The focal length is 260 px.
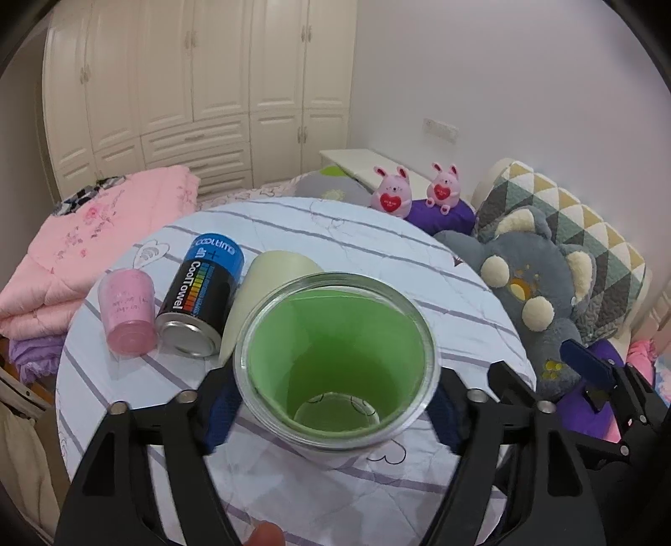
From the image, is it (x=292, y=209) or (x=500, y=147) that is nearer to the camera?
(x=292, y=209)

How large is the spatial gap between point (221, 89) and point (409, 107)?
3.964 feet

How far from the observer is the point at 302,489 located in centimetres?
13.3

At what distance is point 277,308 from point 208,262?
153 millimetres

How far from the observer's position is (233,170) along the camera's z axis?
5.512 ft

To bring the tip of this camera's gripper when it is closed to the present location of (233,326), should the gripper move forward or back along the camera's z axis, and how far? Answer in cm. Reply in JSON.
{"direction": "forward", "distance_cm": 4.2}

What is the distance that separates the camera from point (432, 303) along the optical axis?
0.275m

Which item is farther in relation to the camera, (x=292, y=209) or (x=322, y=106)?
(x=322, y=106)

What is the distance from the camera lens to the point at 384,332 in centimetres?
10.2

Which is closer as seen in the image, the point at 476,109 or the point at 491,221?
the point at 491,221

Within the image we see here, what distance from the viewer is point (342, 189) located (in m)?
1.125

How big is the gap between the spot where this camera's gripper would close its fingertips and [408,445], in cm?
11.5

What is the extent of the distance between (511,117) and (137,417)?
1.253 m

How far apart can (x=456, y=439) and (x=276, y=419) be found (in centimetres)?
5.7

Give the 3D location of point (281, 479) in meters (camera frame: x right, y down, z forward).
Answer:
(-0.034, 0.141, 0.137)

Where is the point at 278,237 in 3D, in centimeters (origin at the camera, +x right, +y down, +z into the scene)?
(-7.2, -5.4, 35.2)

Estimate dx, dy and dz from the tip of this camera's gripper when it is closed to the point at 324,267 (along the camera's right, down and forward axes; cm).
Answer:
(-0.6, -4.6, 17.9)

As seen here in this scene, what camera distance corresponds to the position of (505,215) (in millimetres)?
712

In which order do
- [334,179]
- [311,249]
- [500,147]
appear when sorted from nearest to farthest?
[311,249], [500,147], [334,179]

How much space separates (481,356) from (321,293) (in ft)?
0.694

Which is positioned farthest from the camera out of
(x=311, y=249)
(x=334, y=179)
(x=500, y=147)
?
(x=334, y=179)

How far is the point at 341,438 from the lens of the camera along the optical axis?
6.7cm

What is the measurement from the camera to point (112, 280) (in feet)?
0.610

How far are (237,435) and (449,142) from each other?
138.2 centimetres

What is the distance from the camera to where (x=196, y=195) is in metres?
1.099

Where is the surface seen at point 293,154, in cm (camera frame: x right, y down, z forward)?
(-28.0, -93.4, 181.2)

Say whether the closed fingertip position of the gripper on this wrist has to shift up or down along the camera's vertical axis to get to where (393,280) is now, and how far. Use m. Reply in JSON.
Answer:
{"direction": "up", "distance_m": 0.030}
